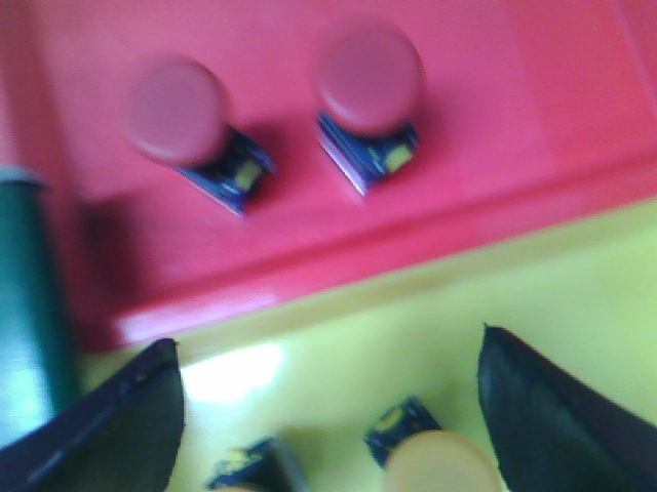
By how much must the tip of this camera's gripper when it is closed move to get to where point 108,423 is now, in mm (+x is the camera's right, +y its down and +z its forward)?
(-37, -2, -37)

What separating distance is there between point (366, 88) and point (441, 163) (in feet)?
0.294

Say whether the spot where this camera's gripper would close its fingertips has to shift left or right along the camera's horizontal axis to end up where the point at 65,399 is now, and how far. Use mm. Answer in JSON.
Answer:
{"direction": "left", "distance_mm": 94}

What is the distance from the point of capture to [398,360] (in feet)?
0.792

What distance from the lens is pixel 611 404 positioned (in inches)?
3.18

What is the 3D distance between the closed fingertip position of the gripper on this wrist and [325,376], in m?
0.130

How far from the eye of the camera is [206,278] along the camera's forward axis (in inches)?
9.78

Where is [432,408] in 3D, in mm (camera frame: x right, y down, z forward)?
(50, 82, 238)

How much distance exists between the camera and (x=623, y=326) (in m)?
0.241

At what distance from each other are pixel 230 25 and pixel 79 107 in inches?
3.55

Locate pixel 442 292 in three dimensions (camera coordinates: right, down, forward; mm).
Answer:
(57, 28, 244)

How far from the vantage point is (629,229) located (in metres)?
0.246

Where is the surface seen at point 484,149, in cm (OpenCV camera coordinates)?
(8.0, -4.3, 25.7)

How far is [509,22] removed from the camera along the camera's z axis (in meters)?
0.268

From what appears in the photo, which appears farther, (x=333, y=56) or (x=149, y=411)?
(x=333, y=56)

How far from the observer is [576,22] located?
10.49 inches

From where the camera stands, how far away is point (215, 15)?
0.898ft

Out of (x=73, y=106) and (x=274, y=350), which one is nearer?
(x=274, y=350)

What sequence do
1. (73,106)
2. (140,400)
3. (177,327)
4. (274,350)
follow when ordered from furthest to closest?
(73,106) > (274,350) > (177,327) > (140,400)

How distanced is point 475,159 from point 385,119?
94 millimetres

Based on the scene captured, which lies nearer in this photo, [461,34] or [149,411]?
[149,411]

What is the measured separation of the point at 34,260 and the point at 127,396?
122mm

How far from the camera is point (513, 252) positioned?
24.1cm

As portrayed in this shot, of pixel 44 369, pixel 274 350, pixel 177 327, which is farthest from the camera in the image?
pixel 274 350

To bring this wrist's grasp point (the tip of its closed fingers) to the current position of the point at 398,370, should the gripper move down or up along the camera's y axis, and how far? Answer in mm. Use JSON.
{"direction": "down", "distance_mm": 33}

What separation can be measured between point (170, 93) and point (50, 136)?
0.101m
